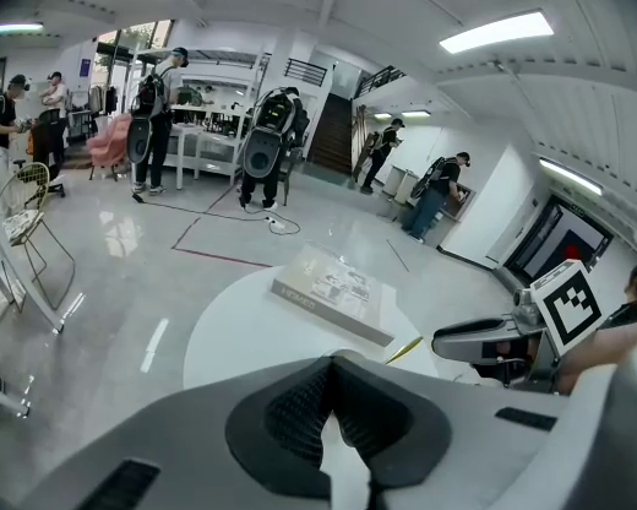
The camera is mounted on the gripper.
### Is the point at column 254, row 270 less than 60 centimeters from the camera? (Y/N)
N

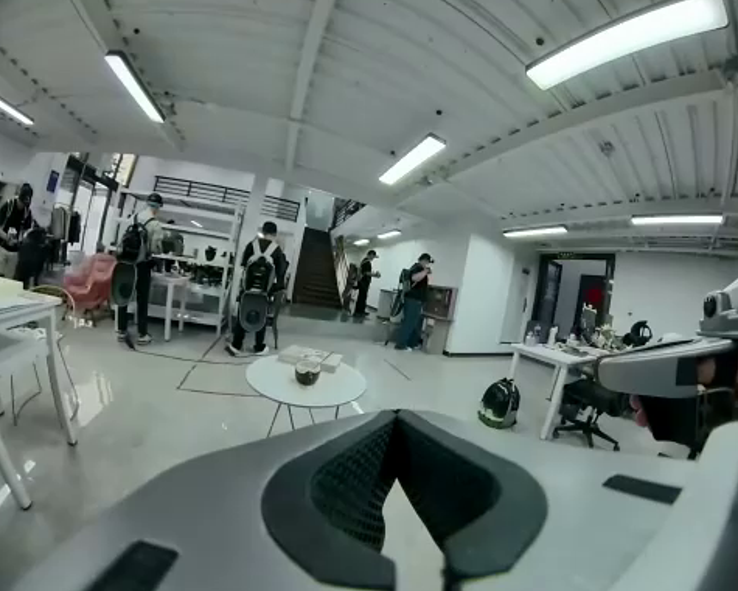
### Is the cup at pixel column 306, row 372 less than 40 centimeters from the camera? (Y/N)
N

